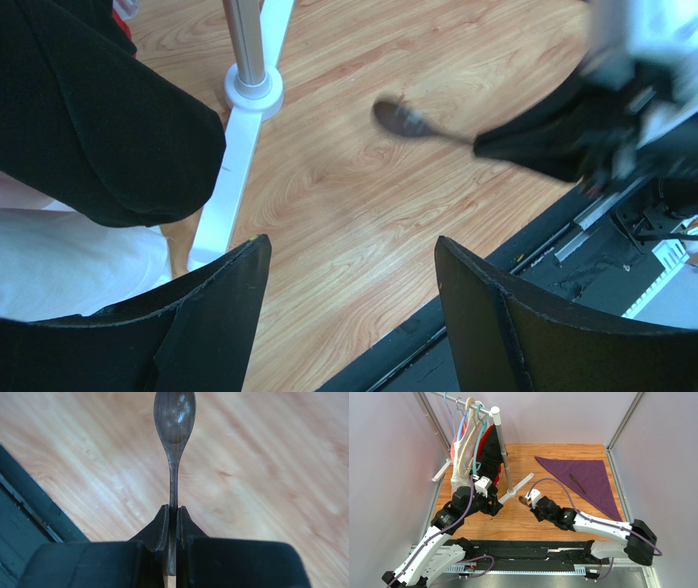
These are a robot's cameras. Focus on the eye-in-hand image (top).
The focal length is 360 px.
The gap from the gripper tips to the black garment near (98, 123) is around 100 millimetres.
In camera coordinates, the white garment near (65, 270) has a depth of 167 millimetres.
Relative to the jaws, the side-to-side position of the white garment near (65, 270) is 137 millimetres left.
